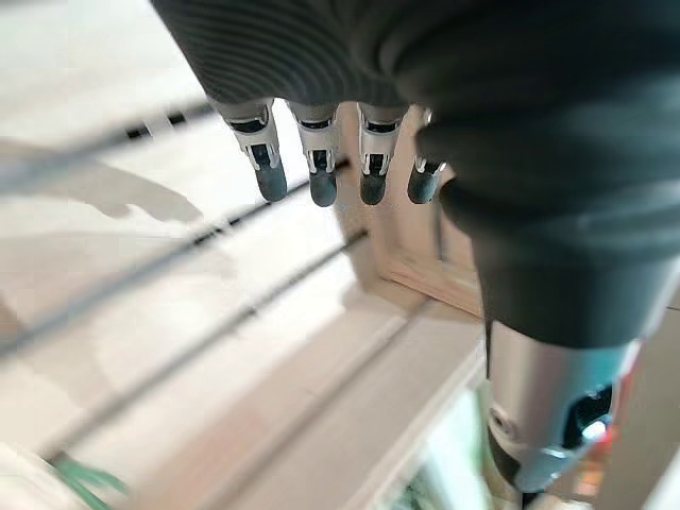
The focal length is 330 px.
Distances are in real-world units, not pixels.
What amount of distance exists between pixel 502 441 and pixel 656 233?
58 mm

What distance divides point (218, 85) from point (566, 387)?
0.331 feet

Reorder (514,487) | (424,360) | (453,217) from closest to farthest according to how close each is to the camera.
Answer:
(453,217) < (514,487) < (424,360)

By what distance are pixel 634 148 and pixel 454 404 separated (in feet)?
0.80

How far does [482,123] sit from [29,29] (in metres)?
0.22

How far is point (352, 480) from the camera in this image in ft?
0.70

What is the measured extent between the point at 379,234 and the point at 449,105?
284mm

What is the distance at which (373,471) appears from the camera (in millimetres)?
217

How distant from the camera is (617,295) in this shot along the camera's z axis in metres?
0.05

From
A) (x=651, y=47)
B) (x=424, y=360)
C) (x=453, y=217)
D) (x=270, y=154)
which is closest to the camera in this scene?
(x=651, y=47)

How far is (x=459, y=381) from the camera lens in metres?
0.26

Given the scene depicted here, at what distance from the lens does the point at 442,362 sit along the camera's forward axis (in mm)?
272

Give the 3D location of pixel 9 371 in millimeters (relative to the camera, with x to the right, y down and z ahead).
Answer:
(-198, 57, 193)

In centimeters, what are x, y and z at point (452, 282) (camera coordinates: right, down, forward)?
(10.0, 0.7, 31.5)

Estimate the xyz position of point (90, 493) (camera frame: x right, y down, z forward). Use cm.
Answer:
(-16.6, 14.2, 21.4)

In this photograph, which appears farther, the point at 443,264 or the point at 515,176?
the point at 443,264

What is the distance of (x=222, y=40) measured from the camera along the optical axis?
0.210 feet

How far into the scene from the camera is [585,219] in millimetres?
49

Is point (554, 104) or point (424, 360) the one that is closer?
point (554, 104)

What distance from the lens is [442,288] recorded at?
1.063 ft

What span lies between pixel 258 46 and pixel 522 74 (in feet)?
0.16

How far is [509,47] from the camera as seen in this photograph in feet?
0.14
